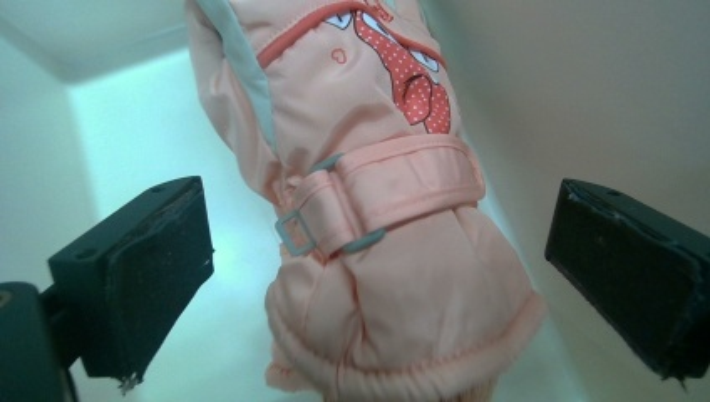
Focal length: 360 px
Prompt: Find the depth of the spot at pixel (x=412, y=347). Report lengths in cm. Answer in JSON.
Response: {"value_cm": 8.9}

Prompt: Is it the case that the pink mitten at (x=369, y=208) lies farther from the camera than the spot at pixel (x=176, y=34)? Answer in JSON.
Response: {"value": false}

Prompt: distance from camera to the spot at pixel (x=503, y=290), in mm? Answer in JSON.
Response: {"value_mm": 105}

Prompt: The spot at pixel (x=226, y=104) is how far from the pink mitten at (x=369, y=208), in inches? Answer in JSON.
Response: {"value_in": 2.2}

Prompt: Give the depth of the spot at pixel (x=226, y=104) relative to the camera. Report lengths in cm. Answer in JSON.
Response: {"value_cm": 11.0}

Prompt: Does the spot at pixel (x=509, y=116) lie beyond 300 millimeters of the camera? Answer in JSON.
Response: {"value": false}

